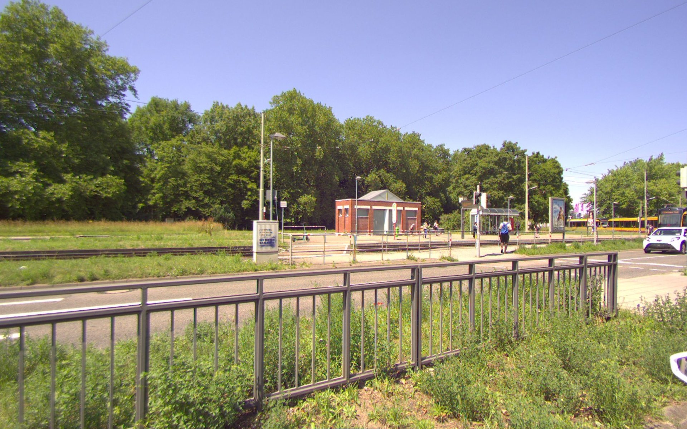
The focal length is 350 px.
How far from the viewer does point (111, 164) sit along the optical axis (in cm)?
3919

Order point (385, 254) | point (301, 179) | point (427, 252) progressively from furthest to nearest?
1. point (301, 179)
2. point (427, 252)
3. point (385, 254)

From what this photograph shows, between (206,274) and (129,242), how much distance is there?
393 inches

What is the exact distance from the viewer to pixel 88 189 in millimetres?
35571

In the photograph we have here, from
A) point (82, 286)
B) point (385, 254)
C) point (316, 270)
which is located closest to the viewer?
point (82, 286)

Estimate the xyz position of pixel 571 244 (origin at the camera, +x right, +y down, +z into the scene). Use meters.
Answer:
(13.05, 1.54, 20.40)

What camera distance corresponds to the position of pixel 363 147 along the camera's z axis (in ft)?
219

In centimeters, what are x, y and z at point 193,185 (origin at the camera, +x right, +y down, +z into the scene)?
(-2017, -398, 4641)

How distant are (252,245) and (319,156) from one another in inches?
1787

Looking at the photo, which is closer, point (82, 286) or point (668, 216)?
point (82, 286)

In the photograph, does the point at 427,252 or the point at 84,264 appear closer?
the point at 84,264

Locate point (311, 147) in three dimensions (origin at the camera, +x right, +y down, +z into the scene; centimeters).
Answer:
(-556, -1065, 5572)

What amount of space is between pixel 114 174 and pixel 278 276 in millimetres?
37153

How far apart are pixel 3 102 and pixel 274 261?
4163 centimetres

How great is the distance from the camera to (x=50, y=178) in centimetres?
3429

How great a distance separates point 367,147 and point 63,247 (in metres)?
57.7

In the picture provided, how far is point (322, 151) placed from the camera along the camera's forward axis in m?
58.0

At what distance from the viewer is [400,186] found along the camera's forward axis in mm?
68351

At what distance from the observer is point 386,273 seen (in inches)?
413

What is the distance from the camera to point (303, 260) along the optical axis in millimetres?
12025

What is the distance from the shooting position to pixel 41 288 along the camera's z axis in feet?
26.2

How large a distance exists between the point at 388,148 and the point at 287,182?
22849 millimetres

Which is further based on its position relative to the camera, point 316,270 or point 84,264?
point 316,270
